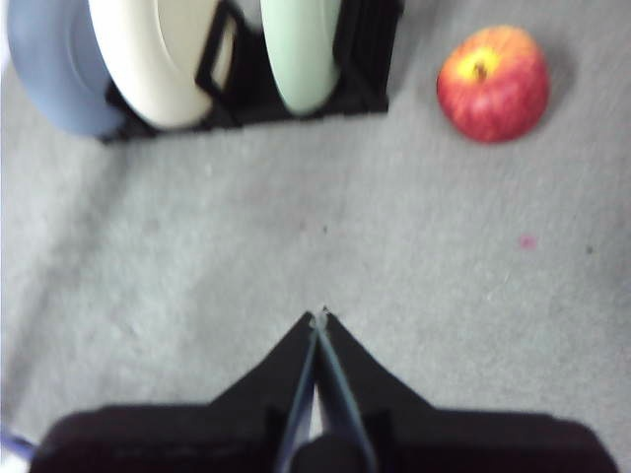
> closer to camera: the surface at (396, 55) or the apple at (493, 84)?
Pretty sure it's the apple at (493, 84).
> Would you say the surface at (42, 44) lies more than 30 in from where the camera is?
Nope.
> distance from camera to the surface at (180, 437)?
Approximately 5.3 cm.
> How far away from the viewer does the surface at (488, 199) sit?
Close to 32.8 cm.
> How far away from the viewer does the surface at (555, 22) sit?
Somewhere near 34.5 cm.
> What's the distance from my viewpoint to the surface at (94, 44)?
Roughly 47.0 cm from the viewpoint.
